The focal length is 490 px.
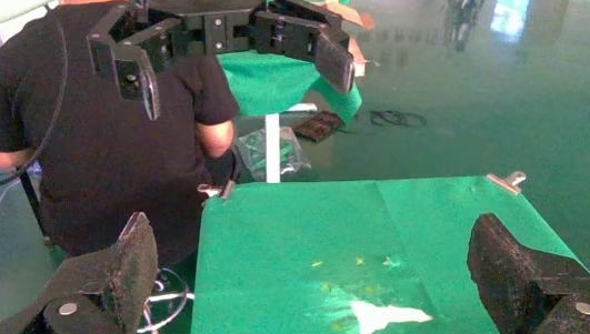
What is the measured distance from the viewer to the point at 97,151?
1.013m

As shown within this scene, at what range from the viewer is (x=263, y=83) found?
1.805 metres

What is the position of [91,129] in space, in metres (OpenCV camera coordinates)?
(-0.420, -0.077, 0.990)

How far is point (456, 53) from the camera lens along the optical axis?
12.093 feet

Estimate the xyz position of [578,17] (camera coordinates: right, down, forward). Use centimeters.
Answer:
(246.2, -130.0, 436.1)

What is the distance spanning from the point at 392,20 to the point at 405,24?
16.0 cm

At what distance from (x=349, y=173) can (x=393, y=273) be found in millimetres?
1647

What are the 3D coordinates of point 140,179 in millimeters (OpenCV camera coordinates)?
(-346, 28, 1073)

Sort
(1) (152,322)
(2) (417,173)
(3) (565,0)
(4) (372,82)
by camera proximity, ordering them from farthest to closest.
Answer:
1. (3) (565,0)
2. (4) (372,82)
3. (2) (417,173)
4. (1) (152,322)

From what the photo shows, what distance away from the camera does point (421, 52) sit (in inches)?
146.92

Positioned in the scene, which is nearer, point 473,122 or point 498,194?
point 498,194

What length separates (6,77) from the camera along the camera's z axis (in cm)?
94.5

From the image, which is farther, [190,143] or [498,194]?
[190,143]

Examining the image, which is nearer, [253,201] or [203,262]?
[203,262]

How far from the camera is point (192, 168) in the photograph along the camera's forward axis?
1.141 m

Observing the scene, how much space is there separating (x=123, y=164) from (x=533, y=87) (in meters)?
2.894

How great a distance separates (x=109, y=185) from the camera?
105.6 cm

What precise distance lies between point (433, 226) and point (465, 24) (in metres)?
3.863

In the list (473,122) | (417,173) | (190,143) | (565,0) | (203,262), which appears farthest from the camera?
(565,0)

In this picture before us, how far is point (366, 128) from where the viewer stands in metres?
2.748

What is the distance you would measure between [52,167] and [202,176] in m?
0.333

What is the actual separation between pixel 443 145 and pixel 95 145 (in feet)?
6.466

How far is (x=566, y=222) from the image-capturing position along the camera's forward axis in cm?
201.4
